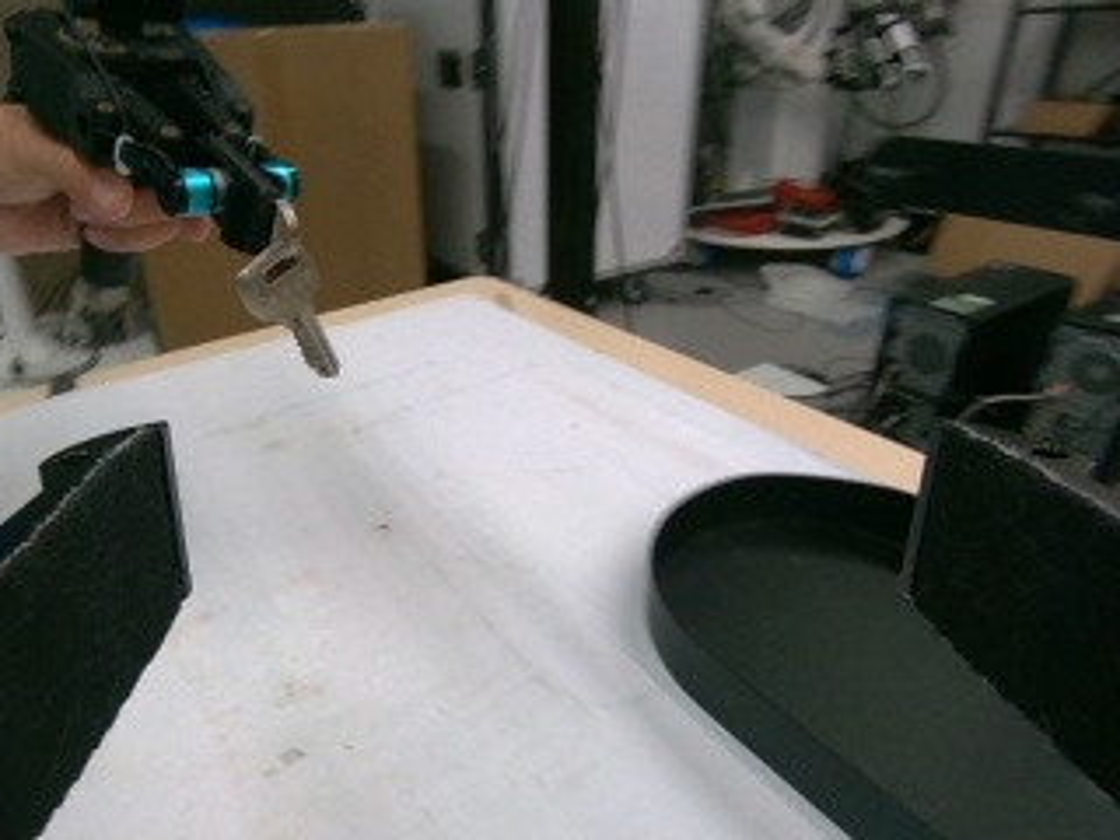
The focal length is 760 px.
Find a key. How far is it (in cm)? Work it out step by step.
Pixel: (288, 295)
Opposite edges: (251, 309), (317, 285)
Span in pixels = √((317 - 251)² + (309 - 285)²) = 70 px
Real span ≈ 2.3 cm
Distance from the camera = focal length × real span / span in pixels = 760 × 2.3 / 70 = 25.0 cm
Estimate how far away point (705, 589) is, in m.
0.352
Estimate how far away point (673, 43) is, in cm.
225.0
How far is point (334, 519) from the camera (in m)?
0.423
